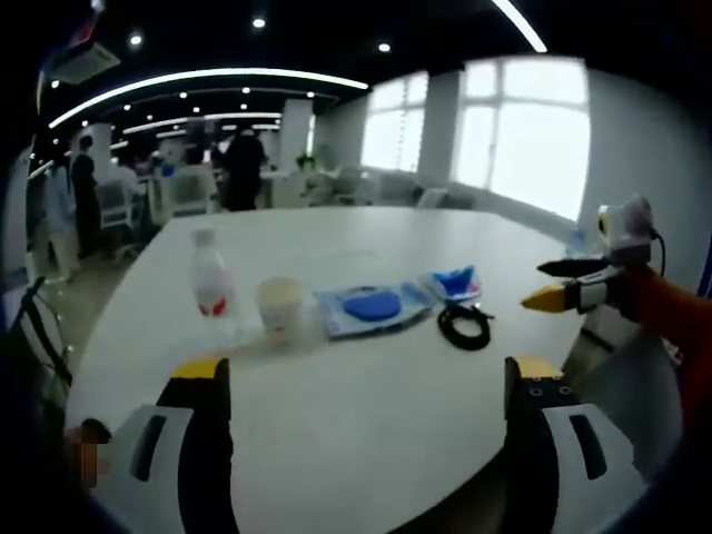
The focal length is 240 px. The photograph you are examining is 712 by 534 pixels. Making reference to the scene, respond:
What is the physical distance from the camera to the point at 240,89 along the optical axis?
11.838ft

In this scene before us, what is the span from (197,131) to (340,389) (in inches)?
138.07

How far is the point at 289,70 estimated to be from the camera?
9.425 ft

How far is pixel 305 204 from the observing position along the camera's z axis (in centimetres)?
325.8

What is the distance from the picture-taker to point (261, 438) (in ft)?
0.581

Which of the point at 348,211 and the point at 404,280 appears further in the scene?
the point at 348,211

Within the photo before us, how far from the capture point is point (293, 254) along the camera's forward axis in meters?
0.618

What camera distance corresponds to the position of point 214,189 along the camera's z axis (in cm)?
203.2

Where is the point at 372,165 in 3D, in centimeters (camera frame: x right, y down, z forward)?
(13.4, -185.5, 433.8)

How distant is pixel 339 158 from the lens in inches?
210.46

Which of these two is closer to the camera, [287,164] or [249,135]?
[249,135]

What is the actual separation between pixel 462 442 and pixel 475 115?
3.174 metres

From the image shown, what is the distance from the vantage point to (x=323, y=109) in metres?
5.386

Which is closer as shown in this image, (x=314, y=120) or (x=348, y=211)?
(x=348, y=211)

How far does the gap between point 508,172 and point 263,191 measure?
3.106m

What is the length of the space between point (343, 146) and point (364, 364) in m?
5.627

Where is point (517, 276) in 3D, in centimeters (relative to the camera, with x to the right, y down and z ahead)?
(49.0, 5.0, 64.6)

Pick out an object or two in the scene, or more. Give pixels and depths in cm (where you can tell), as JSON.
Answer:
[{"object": "blue disc", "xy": [373, 306], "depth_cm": 41.8}, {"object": "coiled black cable", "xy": [464, 327]}, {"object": "plastic bottle", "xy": [209, 285], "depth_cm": 24.0}, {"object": "paper cup", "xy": [279, 306], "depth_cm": 28.1}, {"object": "smaller blue packet", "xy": [454, 283], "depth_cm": 51.0}]
